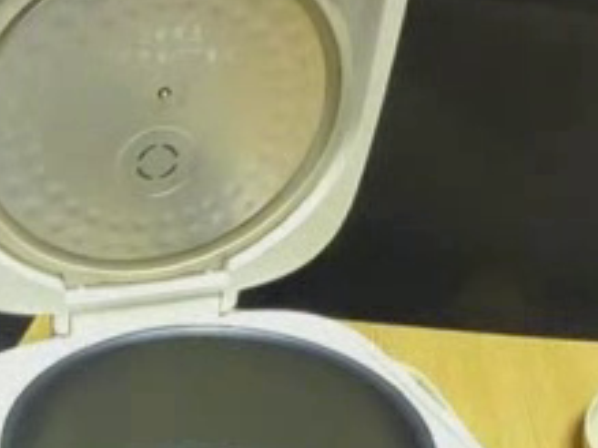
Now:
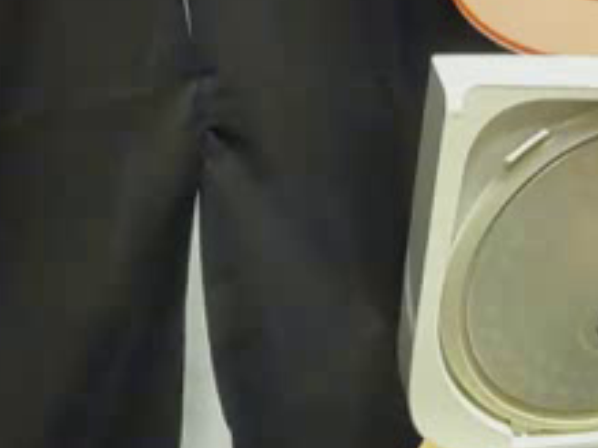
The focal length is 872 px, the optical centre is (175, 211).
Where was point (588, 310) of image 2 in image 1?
[123, 148]
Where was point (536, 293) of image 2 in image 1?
[56, 131]
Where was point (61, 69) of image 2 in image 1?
out of view
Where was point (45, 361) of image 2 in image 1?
out of view
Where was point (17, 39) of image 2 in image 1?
out of view
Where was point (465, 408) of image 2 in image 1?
out of view
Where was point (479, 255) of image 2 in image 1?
out of view
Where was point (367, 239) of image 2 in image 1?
out of view
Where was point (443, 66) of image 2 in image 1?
out of view
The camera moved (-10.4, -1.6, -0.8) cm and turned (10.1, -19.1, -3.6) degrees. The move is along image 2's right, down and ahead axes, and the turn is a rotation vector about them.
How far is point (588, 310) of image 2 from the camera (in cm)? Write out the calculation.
Same point in image 1: (123, 148)
Lens distortion: too large to triangulate
Estimated depth ≈ 42.6 cm
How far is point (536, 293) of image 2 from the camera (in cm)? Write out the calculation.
Same point in image 1: (56, 131)
Lens distortion: too large to triangulate
Estimated depth ≈ 42.2 cm
